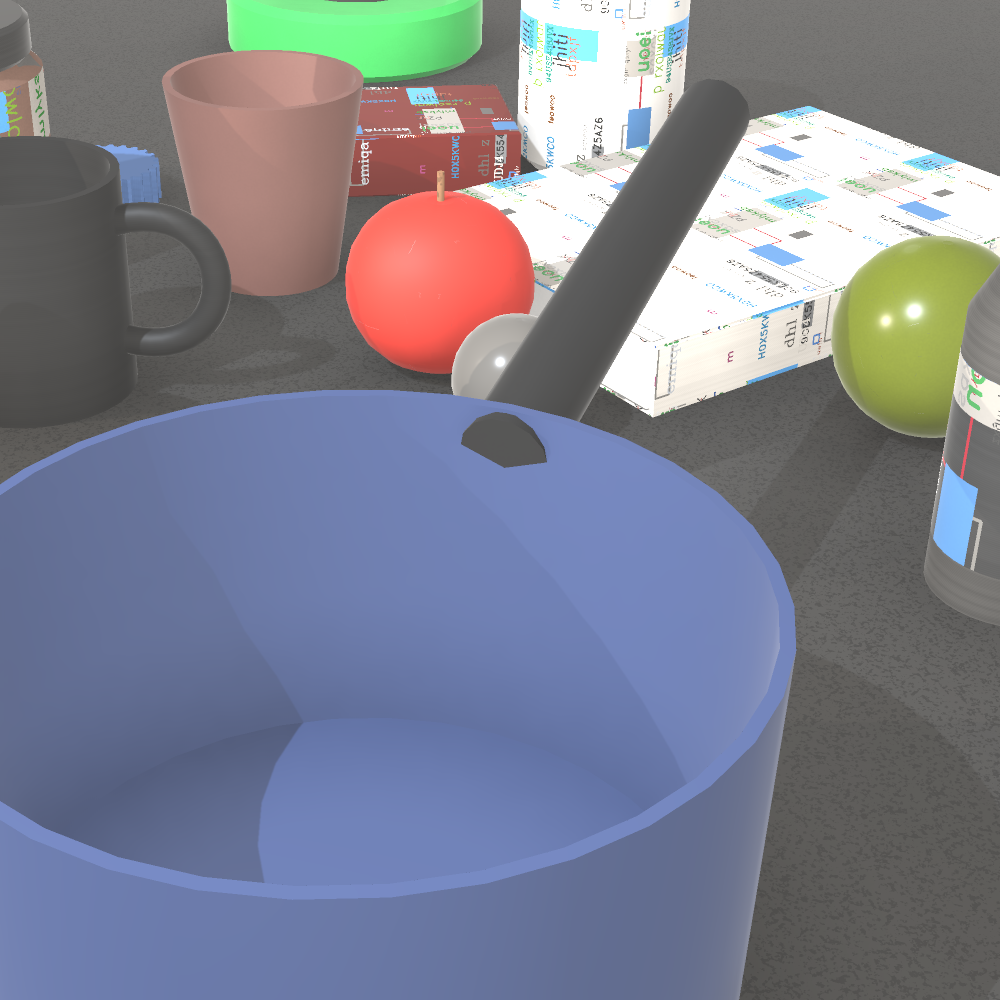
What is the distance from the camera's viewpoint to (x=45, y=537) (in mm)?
387

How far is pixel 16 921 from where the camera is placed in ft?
0.970

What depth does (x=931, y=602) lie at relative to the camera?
0.517m

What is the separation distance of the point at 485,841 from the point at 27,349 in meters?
0.256

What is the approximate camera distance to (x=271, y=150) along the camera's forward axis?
65.4 cm

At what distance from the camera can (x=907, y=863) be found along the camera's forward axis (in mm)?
420

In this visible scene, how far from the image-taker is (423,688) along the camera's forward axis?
45.2cm

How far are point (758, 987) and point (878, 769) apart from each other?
8.5 cm

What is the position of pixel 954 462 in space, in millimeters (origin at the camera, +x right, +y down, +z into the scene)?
(127, -10, 500)

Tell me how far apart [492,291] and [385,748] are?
0.207 metres

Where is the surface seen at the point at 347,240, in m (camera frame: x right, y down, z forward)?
(-0.063, -0.108, 0.743)

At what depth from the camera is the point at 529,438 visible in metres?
0.407

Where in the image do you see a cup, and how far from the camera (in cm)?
(268, 160), 65.6 cm

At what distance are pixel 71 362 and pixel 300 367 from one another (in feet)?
0.281

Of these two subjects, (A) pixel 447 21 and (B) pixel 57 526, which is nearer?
(B) pixel 57 526

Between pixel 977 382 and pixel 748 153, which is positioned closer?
pixel 977 382

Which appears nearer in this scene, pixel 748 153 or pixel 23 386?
pixel 23 386

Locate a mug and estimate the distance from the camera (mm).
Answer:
(83,282), 580 mm

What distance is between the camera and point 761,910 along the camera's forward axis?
15.97 inches
